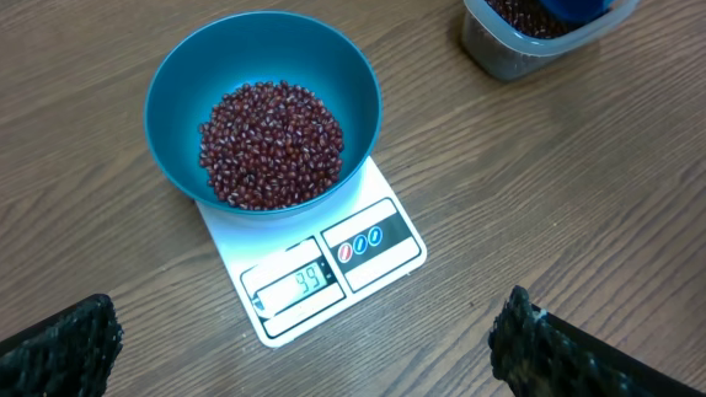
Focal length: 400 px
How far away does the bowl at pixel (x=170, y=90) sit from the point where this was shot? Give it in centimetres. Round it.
That's 31 centimetres.

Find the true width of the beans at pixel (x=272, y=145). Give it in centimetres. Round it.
About 12 centimetres, judging by the image.

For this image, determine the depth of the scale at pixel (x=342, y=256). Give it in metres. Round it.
I'd estimate 0.33 metres.

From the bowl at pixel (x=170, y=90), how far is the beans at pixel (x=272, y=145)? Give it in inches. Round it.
About 4 inches apart.

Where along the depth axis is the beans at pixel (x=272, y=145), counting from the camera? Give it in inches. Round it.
It's roughly 13 inches from the lens.

